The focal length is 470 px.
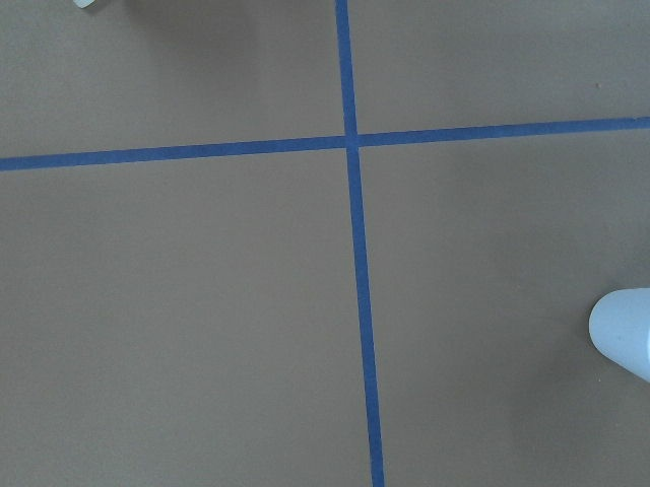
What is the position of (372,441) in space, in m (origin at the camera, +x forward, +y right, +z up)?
(0.374, 0.037, -0.155)

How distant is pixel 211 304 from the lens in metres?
0.370

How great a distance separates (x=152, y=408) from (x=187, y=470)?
55 millimetres

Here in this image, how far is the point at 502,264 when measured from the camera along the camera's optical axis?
0.380 metres

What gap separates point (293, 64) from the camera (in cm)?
37.5

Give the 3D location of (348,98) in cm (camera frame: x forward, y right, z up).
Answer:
(37.6, 1.9, 11.7)

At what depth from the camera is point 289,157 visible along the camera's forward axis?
374mm

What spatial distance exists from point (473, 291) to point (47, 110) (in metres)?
0.365

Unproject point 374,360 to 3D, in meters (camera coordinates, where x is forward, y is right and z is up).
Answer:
(0.375, 0.039, -0.091)

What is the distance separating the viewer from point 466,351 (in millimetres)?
378

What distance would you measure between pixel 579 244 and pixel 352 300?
190mm

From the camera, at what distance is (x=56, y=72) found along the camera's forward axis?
367 millimetres

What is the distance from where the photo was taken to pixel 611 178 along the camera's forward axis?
0.384 metres

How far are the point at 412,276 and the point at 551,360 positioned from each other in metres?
0.132

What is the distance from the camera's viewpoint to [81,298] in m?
0.367

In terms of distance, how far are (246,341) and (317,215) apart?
4.48 inches

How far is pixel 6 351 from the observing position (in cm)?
36.4

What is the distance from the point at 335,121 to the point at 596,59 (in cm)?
22.1
